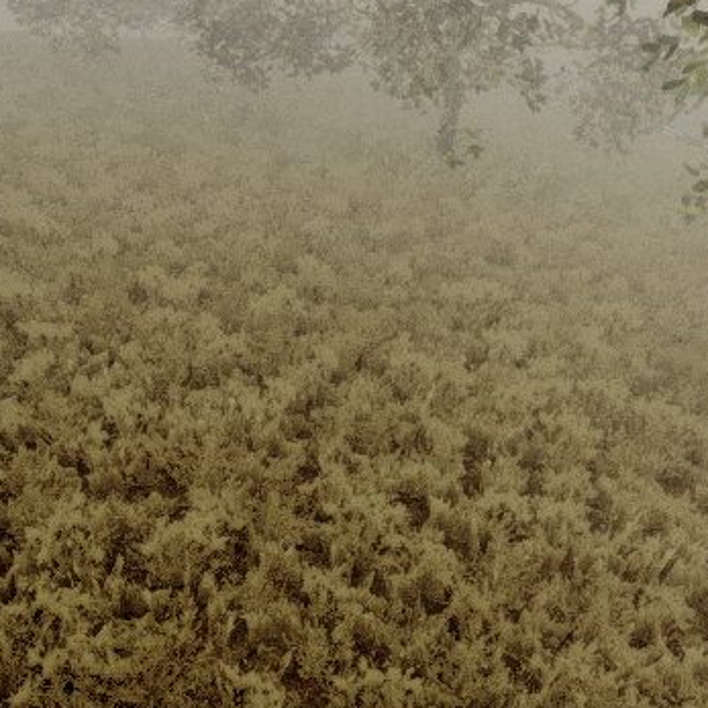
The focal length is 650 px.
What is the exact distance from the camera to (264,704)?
407 centimetres

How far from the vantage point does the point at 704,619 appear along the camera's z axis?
555cm

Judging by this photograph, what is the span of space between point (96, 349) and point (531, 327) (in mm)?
5730

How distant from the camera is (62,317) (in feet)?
26.9

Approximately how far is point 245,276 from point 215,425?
324 cm

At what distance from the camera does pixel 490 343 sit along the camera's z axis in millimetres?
8412

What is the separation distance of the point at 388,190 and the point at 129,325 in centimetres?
724

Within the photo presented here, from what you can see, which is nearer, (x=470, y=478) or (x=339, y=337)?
(x=470, y=478)

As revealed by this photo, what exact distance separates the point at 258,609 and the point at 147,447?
1.82 metres

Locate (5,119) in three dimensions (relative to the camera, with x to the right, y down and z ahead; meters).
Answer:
(-8.44, -5.70, 15.46)

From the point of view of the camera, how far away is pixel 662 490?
257 inches

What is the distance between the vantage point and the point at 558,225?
13893 millimetres

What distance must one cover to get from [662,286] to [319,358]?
595cm

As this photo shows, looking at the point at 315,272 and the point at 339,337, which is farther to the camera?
the point at 315,272

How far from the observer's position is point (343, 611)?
5.04m

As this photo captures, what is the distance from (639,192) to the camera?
16.1 m

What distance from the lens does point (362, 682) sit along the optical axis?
4.20m

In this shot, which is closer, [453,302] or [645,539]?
[645,539]

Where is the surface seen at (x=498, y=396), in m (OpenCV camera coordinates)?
(1.59, 0.45, 7.21)

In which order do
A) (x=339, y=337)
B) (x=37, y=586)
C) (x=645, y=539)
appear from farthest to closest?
1. (x=339, y=337)
2. (x=645, y=539)
3. (x=37, y=586)

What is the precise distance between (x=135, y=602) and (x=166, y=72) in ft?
75.4

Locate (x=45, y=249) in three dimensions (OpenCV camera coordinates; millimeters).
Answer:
(-4668, -1595, 9772)

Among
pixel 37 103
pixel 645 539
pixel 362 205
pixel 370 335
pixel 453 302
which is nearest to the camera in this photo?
pixel 645 539
